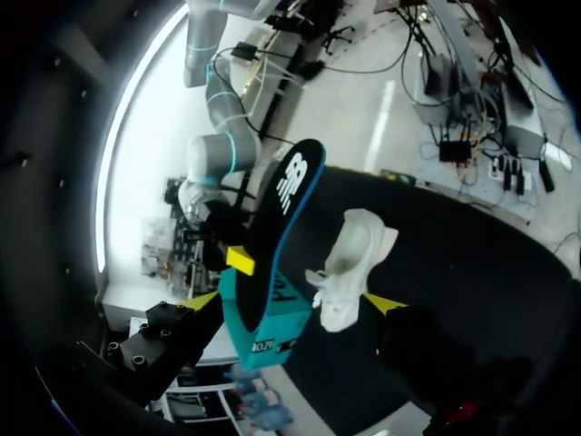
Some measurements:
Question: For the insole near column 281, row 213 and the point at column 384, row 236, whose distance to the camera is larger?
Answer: I'd go with the point at column 384, row 236.

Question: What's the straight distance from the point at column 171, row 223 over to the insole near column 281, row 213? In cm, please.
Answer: 294.5 centimetres

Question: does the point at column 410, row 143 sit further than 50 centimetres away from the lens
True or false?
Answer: True.

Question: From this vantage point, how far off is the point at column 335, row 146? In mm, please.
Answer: About 1704 millimetres.

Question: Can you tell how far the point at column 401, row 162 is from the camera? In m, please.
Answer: It's about 1.111 metres away.

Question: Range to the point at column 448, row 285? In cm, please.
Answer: Depth: 24.6 centimetres.

